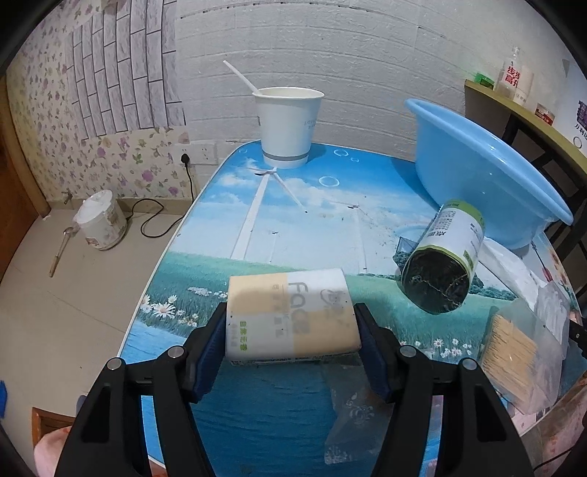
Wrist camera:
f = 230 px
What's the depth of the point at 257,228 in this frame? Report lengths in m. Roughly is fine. I'd estimate 0.17 m.
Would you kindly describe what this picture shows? A black gripper reaches around a pale, cylindrical object lying on a table with a printed wind turbine scene, with a white cup, a blue basin, a can and some packets also on the table.
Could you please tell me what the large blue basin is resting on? The table
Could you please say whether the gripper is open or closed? The gripper is open, with its fingers on either side of a pale cylindrical object.
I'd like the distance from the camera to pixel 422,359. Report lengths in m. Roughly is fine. Pixel 422,359 sits about 0.06 m away.
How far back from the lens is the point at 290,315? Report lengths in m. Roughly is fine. It's roughly 0.10 m from the lens.
